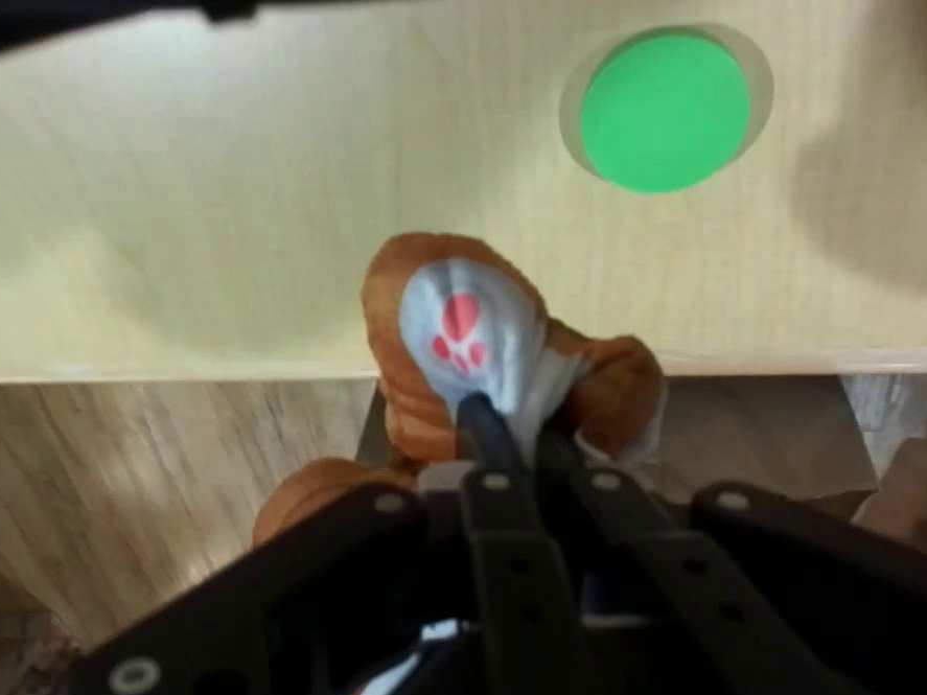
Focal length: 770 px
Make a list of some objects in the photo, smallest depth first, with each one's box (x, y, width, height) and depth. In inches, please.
1. white cloth: [398, 258, 191, 203]; 6.2 in
2. green round disc: [581, 33, 169, 160]; 13.3 in

